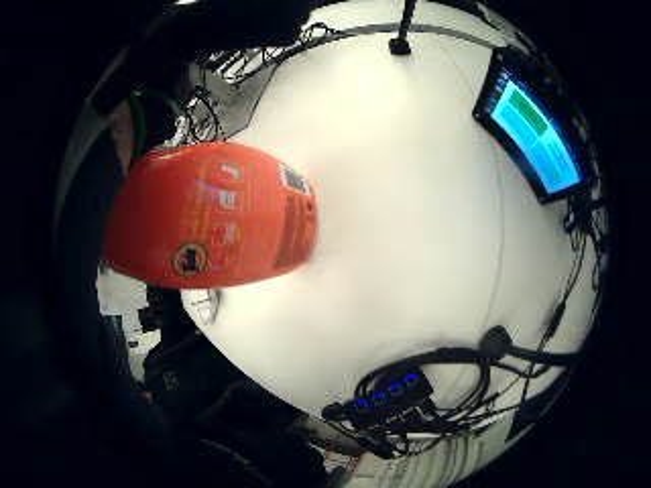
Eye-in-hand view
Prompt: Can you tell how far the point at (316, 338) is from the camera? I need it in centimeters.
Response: 16.3

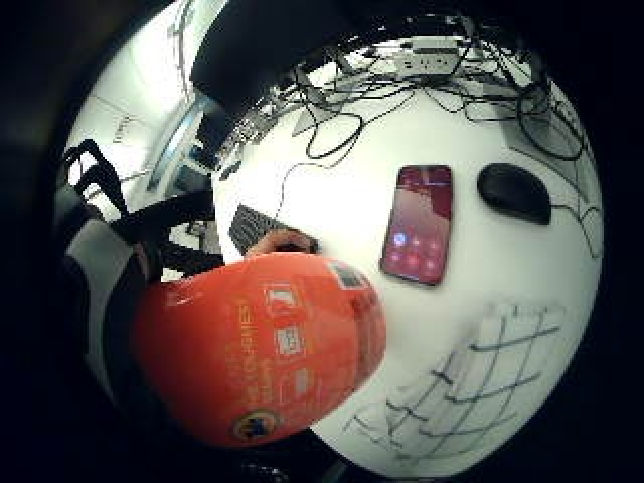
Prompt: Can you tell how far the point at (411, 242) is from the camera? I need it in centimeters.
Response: 14.9

